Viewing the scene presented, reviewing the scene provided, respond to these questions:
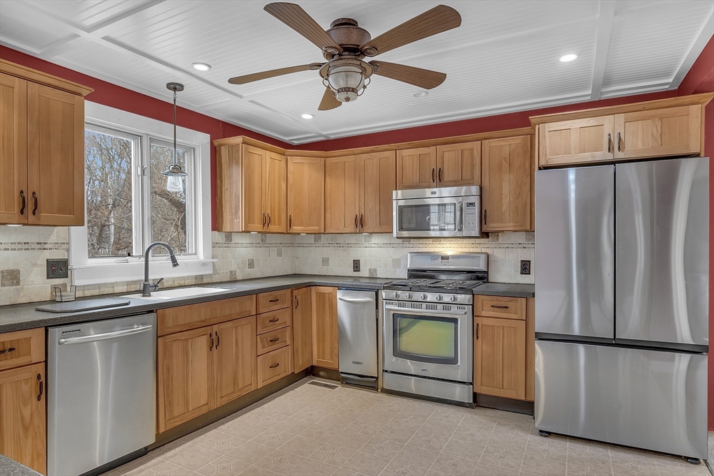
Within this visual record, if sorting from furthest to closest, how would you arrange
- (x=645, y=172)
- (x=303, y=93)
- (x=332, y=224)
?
1. (x=332, y=224)
2. (x=303, y=93)
3. (x=645, y=172)

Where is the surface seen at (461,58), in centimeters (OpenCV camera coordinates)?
(71, -121, 287)

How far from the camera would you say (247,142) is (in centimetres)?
398

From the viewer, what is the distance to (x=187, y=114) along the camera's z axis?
381 cm

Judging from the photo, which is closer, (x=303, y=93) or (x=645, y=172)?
(x=645, y=172)

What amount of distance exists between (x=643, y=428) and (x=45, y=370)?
11.6 ft

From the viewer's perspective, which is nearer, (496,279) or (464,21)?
(464,21)

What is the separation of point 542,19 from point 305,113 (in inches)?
88.6

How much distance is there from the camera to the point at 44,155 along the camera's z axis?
97.3 inches

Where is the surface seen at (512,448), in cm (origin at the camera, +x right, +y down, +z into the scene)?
(102, 138, 277)

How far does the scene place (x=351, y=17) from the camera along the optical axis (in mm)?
2336

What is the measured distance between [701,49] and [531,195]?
1.42 meters

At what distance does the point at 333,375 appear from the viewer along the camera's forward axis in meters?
4.16

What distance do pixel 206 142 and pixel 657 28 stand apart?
11.6ft

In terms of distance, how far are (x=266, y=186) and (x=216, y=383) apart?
6.29 ft

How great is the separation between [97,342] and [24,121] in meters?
1.30

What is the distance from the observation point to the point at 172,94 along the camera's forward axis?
3506 millimetres

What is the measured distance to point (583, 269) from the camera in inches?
113

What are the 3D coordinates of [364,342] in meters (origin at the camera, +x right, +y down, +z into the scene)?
(0.07, 0.97, 3.92)

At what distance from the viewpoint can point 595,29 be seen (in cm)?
247

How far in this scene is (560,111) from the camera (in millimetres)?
3814

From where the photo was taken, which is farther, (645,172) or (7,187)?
(645,172)

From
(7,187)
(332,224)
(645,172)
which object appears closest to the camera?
(7,187)
